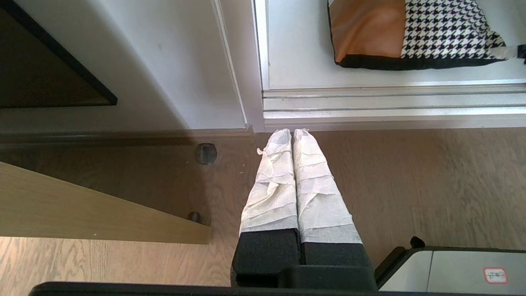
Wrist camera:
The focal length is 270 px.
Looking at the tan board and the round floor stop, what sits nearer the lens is the tan board.
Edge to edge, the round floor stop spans 6.2 centimeters.
